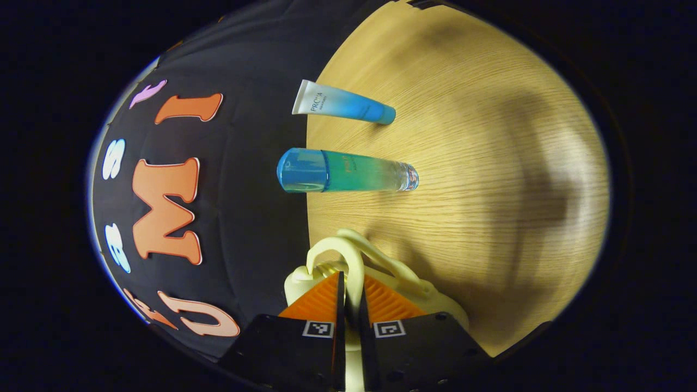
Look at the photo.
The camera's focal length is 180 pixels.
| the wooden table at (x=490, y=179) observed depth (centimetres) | 11.5 |
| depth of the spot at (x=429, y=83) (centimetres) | 15.3 |
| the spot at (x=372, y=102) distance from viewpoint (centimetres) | 19.0 |
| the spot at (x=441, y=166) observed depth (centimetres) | 16.1 |
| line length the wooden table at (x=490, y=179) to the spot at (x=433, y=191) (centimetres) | 6.6 |
